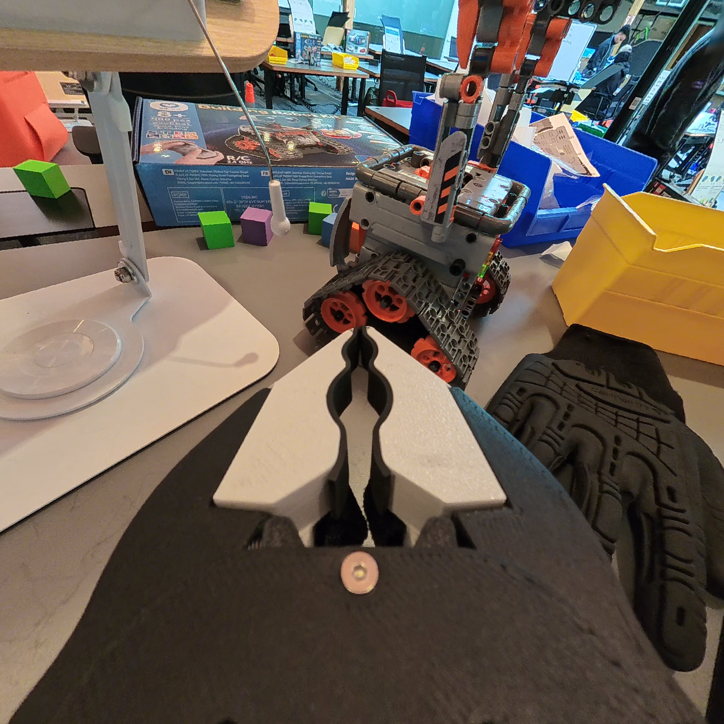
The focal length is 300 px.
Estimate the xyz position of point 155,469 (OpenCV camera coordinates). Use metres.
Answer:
(-0.111, 0.058, 0.163)

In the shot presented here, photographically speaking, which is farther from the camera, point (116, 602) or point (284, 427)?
point (284, 427)

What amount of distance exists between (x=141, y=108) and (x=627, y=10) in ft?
22.509

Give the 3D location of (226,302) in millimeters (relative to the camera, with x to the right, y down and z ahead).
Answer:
(-111, -49, 250)

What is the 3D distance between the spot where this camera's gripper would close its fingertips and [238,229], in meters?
0.258

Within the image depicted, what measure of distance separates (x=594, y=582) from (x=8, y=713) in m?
0.190

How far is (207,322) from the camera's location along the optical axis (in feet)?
0.760

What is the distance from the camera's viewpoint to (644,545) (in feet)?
0.520

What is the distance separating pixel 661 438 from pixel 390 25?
5.509 meters

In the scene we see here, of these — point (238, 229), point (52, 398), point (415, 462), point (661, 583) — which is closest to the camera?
point (415, 462)

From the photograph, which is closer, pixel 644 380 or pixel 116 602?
pixel 116 602

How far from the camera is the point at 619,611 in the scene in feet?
0.157

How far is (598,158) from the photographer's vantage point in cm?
44.2

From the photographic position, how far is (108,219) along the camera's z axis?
0.304m

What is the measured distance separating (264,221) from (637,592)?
0.374 metres

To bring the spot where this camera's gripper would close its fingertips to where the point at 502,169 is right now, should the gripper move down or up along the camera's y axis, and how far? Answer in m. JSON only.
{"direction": "up", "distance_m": 0.215}

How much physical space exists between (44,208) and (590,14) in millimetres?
454

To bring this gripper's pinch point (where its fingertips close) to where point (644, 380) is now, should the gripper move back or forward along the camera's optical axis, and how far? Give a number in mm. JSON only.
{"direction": "forward", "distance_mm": 87}

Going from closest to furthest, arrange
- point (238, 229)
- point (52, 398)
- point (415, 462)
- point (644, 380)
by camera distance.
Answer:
1. point (415, 462)
2. point (52, 398)
3. point (644, 380)
4. point (238, 229)

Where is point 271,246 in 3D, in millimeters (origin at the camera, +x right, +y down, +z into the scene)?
(-95, -121, 319)

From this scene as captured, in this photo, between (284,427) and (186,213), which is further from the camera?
(186,213)

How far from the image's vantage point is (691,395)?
0.266 metres

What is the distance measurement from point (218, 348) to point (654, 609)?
0.920 feet

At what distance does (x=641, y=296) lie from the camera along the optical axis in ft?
0.838

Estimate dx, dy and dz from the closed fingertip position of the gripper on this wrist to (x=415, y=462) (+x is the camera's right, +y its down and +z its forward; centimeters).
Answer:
(1.3, 3.9, -8.0)

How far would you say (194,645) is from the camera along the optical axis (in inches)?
1.65

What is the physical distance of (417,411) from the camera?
8.6 centimetres
